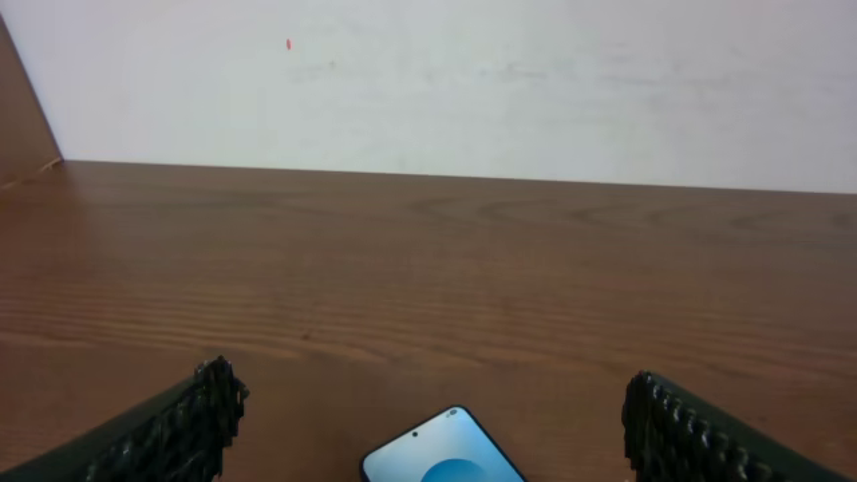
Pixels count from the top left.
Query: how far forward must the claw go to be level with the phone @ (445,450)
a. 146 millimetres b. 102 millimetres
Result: b
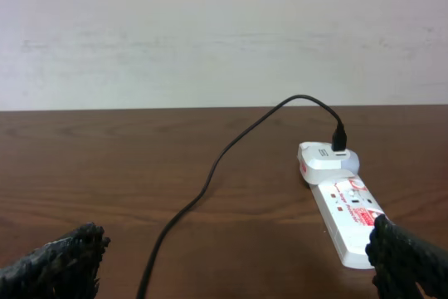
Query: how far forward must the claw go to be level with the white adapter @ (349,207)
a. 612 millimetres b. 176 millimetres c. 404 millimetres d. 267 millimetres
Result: b
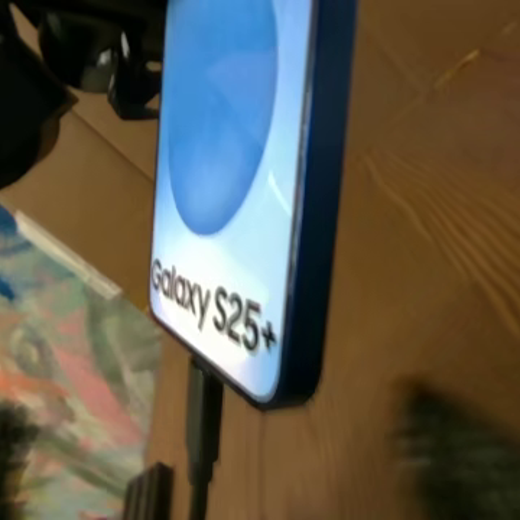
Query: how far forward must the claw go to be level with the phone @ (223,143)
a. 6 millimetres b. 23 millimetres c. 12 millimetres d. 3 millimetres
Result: b
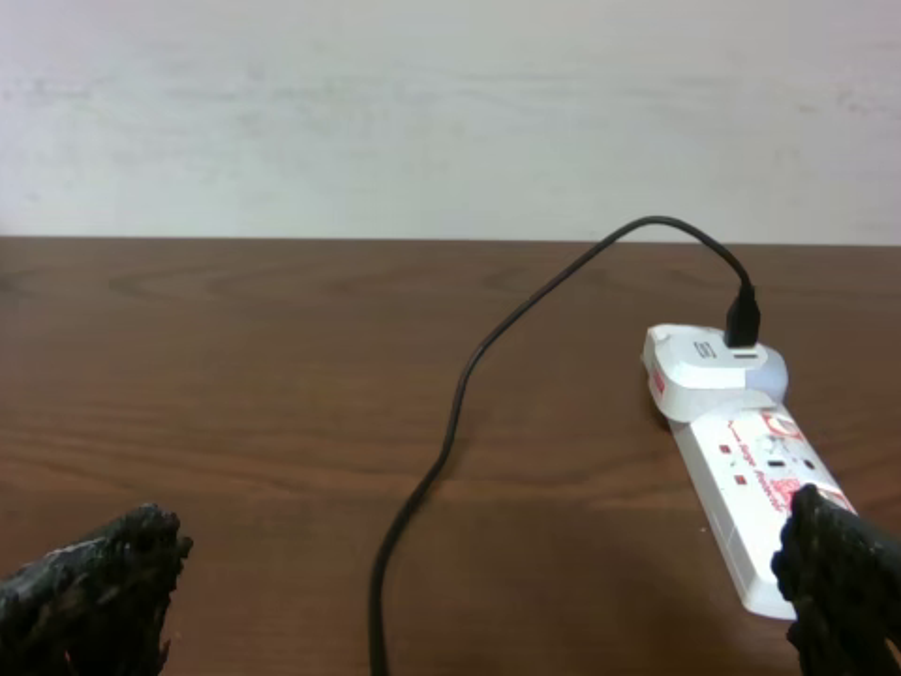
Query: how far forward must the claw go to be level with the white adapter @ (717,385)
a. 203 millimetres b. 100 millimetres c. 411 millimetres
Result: a
